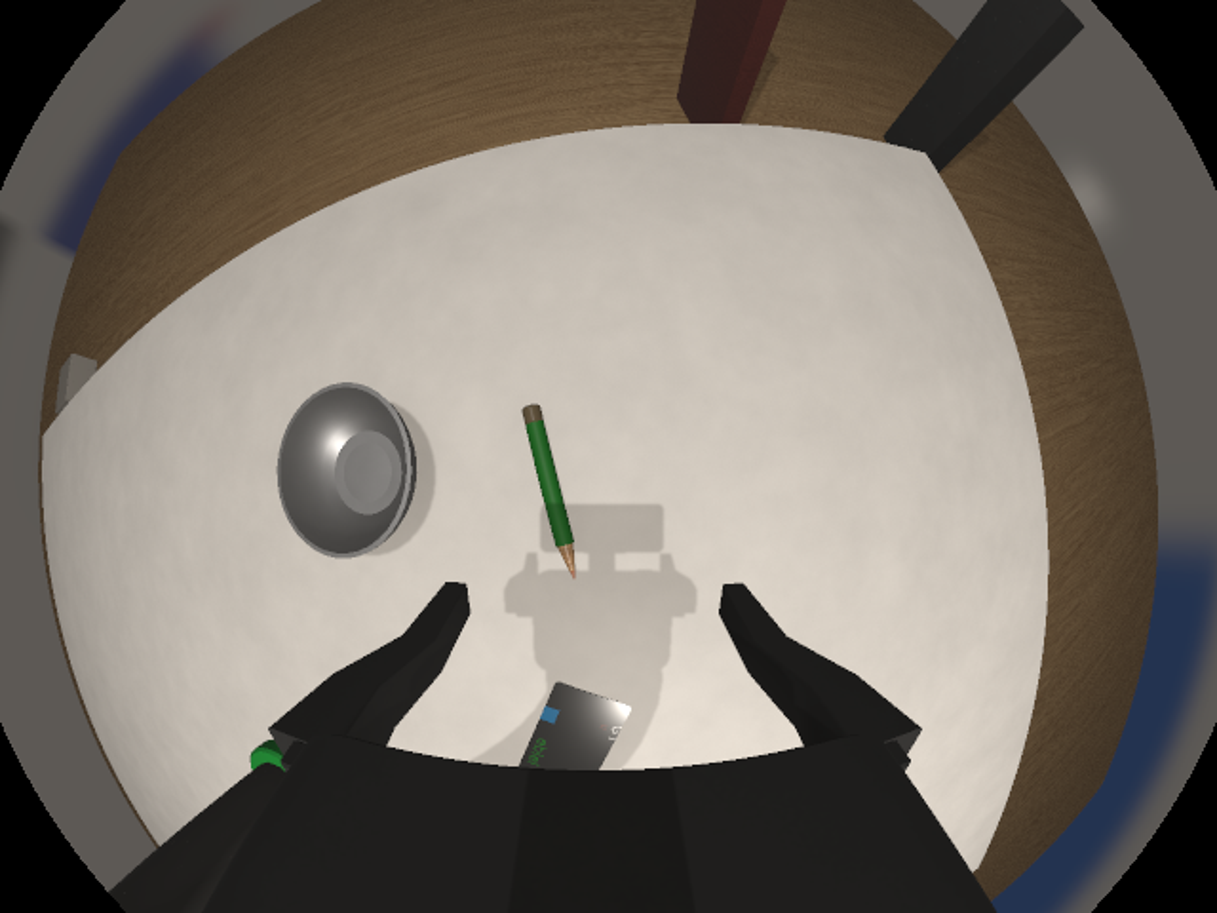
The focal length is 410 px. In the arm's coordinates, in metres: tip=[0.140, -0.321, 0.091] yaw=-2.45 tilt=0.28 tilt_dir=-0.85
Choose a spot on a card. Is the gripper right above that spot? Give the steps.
Card: pixel (575, 731)
Going straight down, the gripper lands at: (596, 540)
Error right in the picture ≈ -0.014 m
Error up in the picture ≈ -0.136 m
Picture right, in the arm's axes = (cos(yaw), sin(yaw)) = (cos(-2.45), sin(-2.45)) = (-0.770, -0.638)
Picture up, in the arm's axes = (-sin(yaw), cos(yaw)) = (0.638, -0.770)
Move = error right * picture right + error up * picture up = -0.014 * (-0.770, -0.638) + (-0.136) * (0.638, -0.770) = (-0.076, 0.114) m
Goal = tip + move = (0.140, -0.321) + (-0.076, 0.114) = (0.064, -0.207) m
Length of the move = sqrt((-0.076)^2 + 0.114^2) = 0.137 m
Lined up (within 0.02 m)? 0.137 >= 0.02, so no
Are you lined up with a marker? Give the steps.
Marker: pixel (550, 484)
Going straight down, the gripper lands at: (596, 540)
Error right in the picture ≈ -0.027 m
Error up in the picture ≈ 0.034 m
Picture right, in the arm's axes = (cos(yaw), sin(yaw)) = (cos(-2.45), sin(-2.45)) = (-0.770, -0.638)
Picture up, in the arm's axes = (-sin(yaw), cos(yaw)) = (0.638, -0.770)
Move = error right * picture right + error up * picture up = -0.027 * (-0.770, -0.638) + 0.034 * (0.638, -0.770) = (0.042, -0.009) m
Goal = tip + move = (0.140, -0.321) + (0.042, -0.009) = (0.182, -0.330) m
Length of the move = sqrt(0.042^2 + (-0.009)^2) = 0.043 m
Lined up (within 0.02 m)? 0.043 >= 0.02, so no
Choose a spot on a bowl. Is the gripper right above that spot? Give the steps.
Bowl: pixel (347, 470)
Going straight down, the gripper lands at: (596, 540)
Error right in the picture ≈ -0.172 m
Error up in the picture ≈ 0.040 m
Picture right, in the arm's axes = (cos(yaw), sin(yaw)) = (cos(-2.45), sin(-2.45)) = (-0.770, -0.638)
Picture up, in the arm's axes = (-sin(yaw), cos(yaw)) = (0.638, -0.770)
Move = error right * picture right + error up * picture up = -0.172 * (-0.770, -0.638) + 0.040 * (0.638, -0.770) = (0.158, 0.079) m
Goal = tip + move = (0.140, -0.321) + (0.158, 0.079) = (0.298, -0.242) m
Length of the move = sqrt(0.158^2 + 0.079^2) = 0.177 m
Lined up (within 0.02 m)? 0.177 >= 0.02, so no
